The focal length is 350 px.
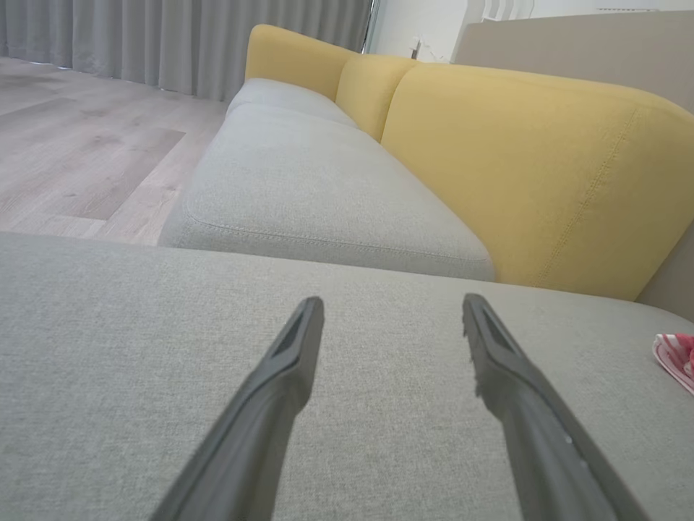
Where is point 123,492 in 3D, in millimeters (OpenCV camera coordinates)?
(-98, 102, 158)

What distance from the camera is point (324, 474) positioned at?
7.01 inches

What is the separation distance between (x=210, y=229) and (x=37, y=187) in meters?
1.061

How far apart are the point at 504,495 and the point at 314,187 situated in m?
0.541

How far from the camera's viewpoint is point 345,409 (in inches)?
8.45

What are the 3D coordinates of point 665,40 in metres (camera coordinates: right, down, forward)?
(0.721, -0.506, 0.712)

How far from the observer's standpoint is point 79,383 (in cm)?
20.3

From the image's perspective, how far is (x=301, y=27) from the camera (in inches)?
126.80

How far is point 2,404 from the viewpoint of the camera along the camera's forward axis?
18.4 cm

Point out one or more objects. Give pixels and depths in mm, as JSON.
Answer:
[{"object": "yellow backrest", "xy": [542, 167], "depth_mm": 622}]

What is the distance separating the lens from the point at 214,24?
3112mm

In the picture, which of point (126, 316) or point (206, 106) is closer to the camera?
point (126, 316)

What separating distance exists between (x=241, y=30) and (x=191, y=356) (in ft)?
11.926

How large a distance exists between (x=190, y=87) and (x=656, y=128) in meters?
3.577

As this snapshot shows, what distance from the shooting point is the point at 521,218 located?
2.150 ft

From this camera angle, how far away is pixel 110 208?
118.1cm

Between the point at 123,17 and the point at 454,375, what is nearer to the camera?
the point at 454,375

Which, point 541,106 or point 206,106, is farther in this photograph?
point 206,106
